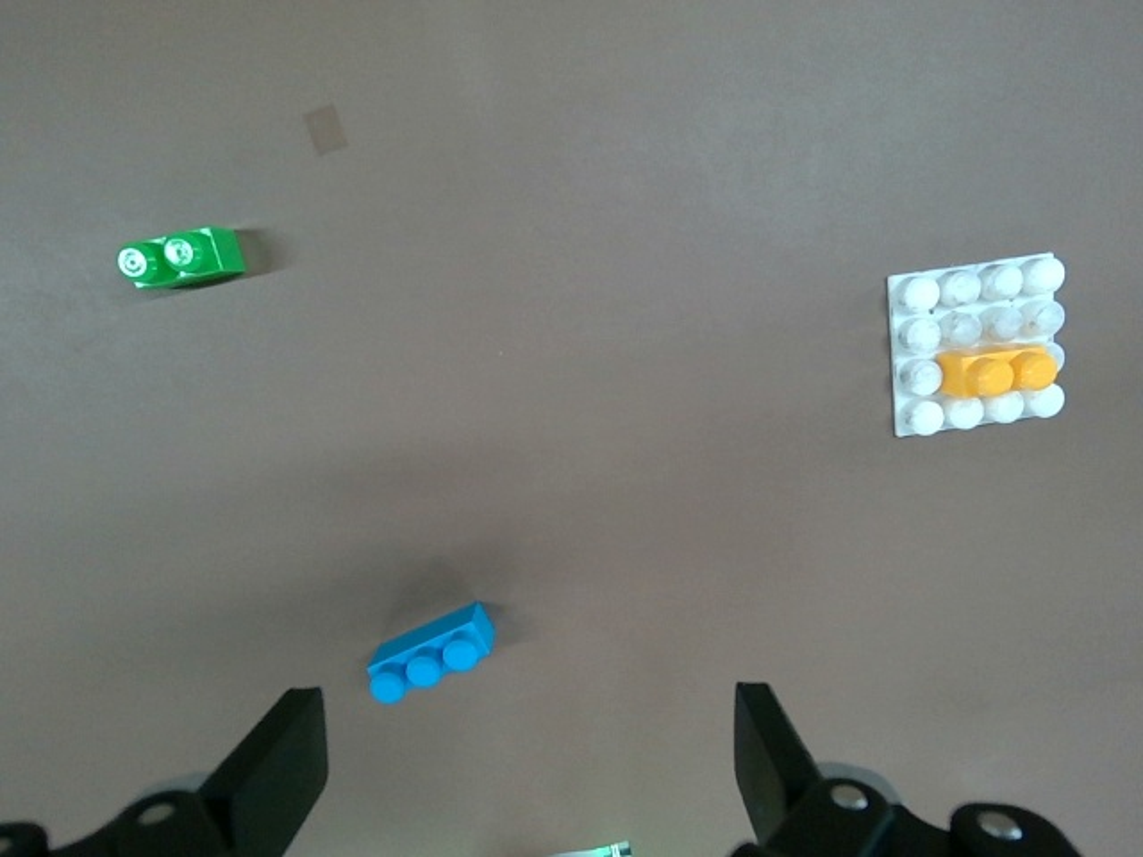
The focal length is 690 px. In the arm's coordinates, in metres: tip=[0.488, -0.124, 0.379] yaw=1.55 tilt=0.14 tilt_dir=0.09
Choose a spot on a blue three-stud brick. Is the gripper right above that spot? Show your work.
Blue three-stud brick: pixel (429, 656)
Where the gripper would land: (555, 404)
Offset right in the image ≈ -0.102 m
Offset up in the image ≈ -0.185 m
Image right, in the arm's axes = (cos(yaw), sin(yaw)) = (cos(1.55), sin(1.55)) = (0.021, 1.000)
Image up, in the arm's axes = (-sin(yaw), cos(yaw)) = (-1.000, 0.021)
Move = offset right × image right + offset up × image up = -0.102 × (0.021, 1.000) + (-0.185) × (-1.000, 0.021) = (0.183, -0.106) m
Target = tip + move = (0.488, -0.124) + (0.183, -0.106) = (0.671, -0.230) m
Distance to move = √(0.183² + (-0.106)²) = 0.211 m
Lined up (within 0.02 m)? 0.211 ≥ 0.02, so no
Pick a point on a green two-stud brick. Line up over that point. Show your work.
Green two-stud brick: pixel (177, 263)
Where the gripper would land: (555, 404)
Offset right in the image ≈ -0.250 m
Offset up in the image ≈ 0.113 m
Image right, in the arm's axes = (cos(yaw), sin(yaw)) = (cos(1.55), sin(1.55)) = (0.021, 1.000)
Image up, in the arm's axes = (-sin(yaw), cos(yaw)) = (-1.000, 0.021)
Move = offset right × image right + offset up × image up = -0.250 × (0.021, 1.000) + 0.113 × (-1.000, 0.021) = (-0.118, -0.248) m
Target = tip + move = (0.488, -0.124) + (-0.118, -0.248) = (0.370, -0.372) m
Distance to move = √((-0.118)² + (-0.248)²) = 0.275 m
Lined up before moving (within 0.02 m)? 0.275 ≥ 0.02, so no
